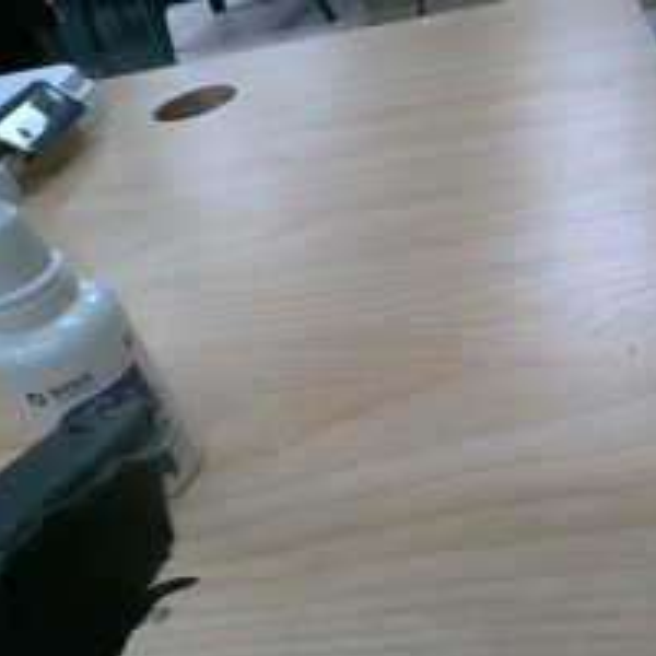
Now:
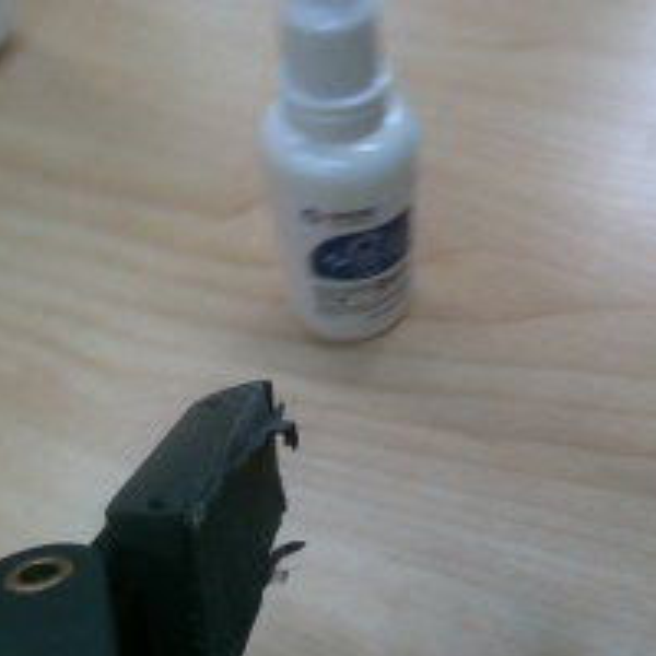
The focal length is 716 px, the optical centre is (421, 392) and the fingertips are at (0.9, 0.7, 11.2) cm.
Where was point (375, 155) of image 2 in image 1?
[71, 328]
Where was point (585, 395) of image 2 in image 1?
[372, 481]
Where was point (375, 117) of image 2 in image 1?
[64, 297]
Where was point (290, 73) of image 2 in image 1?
out of view
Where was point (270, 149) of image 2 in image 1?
out of view
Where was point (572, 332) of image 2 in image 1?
[355, 432]
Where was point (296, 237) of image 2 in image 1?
[39, 425]
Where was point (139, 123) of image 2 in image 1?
out of view
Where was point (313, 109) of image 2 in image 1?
out of view
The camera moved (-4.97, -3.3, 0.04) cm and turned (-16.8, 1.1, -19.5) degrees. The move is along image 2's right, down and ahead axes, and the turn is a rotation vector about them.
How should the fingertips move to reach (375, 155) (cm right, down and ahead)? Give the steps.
In image 1: (71, 328)
Lens distortion: small
With the camera's turn undone = (71, 328) rotated by (16.8, -1.1, 19.5) degrees = (102, -27)
Disparity in x = 102 − 375 = -273 px
Pixels from centre = 102 − 421 = -319 px
Depth = (focal length × move right − pixels from centre × move ahead) ÷ disparity = (716 × (-4.97) − (-319) × 0.04) ÷ (-273) = (-3558.52 − (-12.76)) ÷ (-273) = -3545.76 ÷ (-273) = 13.0 cm
Right of the camera = (x − centre x) × depth ÷ focal length = (375 − 421) × 13.0 ÷ 716 = -0.8 cm
Down from the camera = (y − centre y) × depth ÷ focal length = (155 − 392) × 13.0 ÷ 716 = -4.3 cm
From the fingertips = (right, down, depth) − fingertips = (-0.8, -4.3, 13.0) − (0.9, 0.7, 11.2) = (-1.7, -5.0, 1.8) cm
Would the fingertips close on that exact spot? no
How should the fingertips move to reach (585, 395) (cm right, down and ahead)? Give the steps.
In image 1: (372, 481)
Lens distortion: small
With the camera's turn undone = (372, 481) rotated by (16.8, -1.1, 19.5) degrees = (366, 249)
Disparity in x = 366 − 585 = -219 px
Pixels from centre = 366 − 421 = -55 px
Depth = (focal length × move right − pixels from centre × move ahead) ÷ disparity = (716 × (-4.97) − (-55) × 0.04) ÷ (-219) = (-3558.52 − (-2.2)) ÷ (-219) = -3556.32 ÷ (-219) = 16.2 cm
Right of the camera = (x − centre x) × depth ÷ focal length = (585 − 421) × 16.2 ÷ 716 = 3.7 cm
Down from the camera = (y − centre y) × depth ÷ focal length = (395 − 392) × 16.2 ÷ 716 = 0.1 cm
From the fingertips = (right, down, depth) − fingertips = (3.7, 0.1, 16.2) − (0.9, 0.7, 11.2) = (2.8, -0.6, 5.0) cm
Would the fingertips close on that exact spot? no
